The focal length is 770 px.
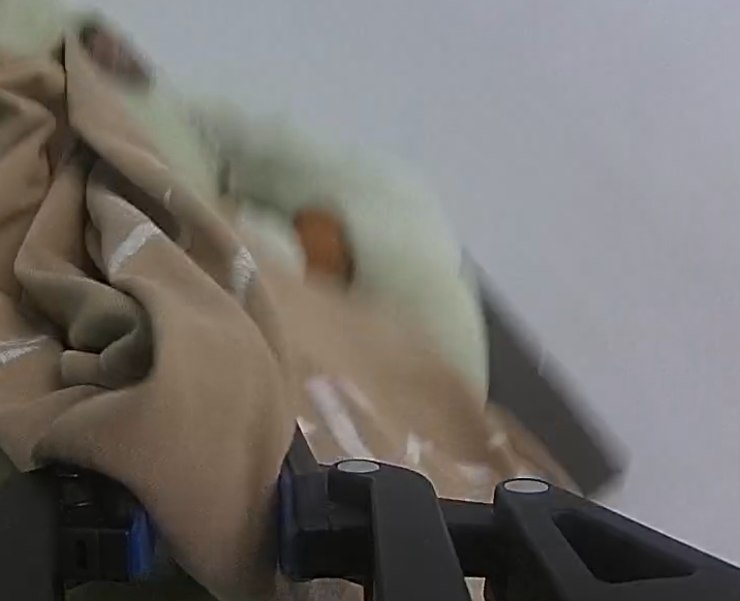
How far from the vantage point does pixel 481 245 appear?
0.458 metres

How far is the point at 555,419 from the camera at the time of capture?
43.5 centimetres

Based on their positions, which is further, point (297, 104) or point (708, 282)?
point (297, 104)

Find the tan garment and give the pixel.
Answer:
[104, 295]

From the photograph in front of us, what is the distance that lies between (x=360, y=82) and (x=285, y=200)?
143mm

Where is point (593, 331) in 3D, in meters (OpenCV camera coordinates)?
(0.131, 0.019, 0.436)

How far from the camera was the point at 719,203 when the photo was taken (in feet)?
1.345

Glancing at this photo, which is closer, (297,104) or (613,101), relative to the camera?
(613,101)

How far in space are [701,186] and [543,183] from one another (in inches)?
3.77

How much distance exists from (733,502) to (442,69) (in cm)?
31.5

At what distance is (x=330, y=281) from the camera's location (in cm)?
35.8

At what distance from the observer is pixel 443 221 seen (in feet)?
1.522

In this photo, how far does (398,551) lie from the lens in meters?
0.085

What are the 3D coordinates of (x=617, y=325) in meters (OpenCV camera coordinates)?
(0.144, 0.016, 0.431)

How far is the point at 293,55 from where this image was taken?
500 mm

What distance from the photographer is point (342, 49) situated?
0.488 m

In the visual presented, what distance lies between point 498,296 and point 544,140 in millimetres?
96
